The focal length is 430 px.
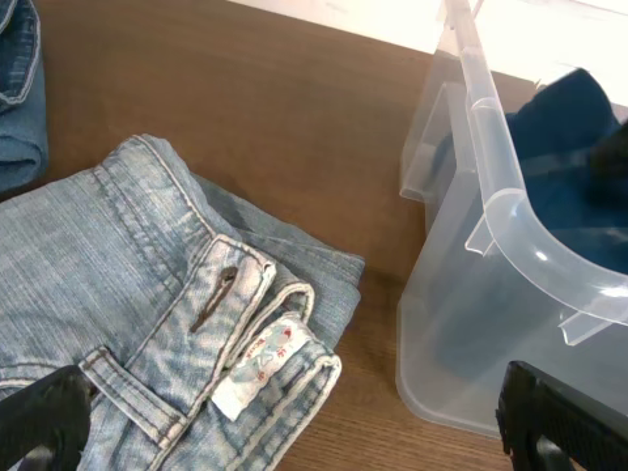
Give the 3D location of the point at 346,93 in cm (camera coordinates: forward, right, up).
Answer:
(43.0, 3.2, 14.3)

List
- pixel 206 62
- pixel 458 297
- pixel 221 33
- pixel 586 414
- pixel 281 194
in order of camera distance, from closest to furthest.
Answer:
pixel 586 414 < pixel 458 297 < pixel 281 194 < pixel 206 62 < pixel 221 33

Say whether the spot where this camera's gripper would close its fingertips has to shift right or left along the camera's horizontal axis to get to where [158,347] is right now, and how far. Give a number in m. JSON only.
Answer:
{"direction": "left", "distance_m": 0.058}

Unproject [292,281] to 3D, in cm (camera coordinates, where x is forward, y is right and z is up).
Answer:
(17.9, -0.9, -1.9)

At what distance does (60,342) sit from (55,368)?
1.1 cm

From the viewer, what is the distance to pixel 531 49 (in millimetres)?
317

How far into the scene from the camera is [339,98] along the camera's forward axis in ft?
1.377

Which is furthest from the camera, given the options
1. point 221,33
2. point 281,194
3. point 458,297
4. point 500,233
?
point 221,33

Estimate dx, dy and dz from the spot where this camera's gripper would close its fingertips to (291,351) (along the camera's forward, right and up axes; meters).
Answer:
(0.068, -0.004, -0.011)

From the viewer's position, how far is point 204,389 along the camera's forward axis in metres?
0.158

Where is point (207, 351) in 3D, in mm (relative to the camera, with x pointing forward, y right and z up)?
(162, -41, -45)

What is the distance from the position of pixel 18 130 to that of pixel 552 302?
281 millimetres

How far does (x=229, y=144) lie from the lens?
1.103ft

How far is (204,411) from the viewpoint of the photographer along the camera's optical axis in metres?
0.157

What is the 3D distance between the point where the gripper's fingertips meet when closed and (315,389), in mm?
72

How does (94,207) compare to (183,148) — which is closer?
(94,207)

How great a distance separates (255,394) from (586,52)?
0.331 meters

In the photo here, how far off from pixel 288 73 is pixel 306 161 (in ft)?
0.463

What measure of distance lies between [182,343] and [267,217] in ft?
0.350

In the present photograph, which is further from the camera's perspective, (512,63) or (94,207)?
(512,63)

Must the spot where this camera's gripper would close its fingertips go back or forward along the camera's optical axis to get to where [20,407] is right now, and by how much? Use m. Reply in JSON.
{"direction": "back", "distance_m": 0.024}

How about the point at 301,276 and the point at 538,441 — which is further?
the point at 301,276

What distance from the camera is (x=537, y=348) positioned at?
0.505ft

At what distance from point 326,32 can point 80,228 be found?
42.9cm

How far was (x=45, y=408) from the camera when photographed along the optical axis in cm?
7.7

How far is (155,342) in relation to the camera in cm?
17.2

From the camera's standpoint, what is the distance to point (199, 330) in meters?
0.167
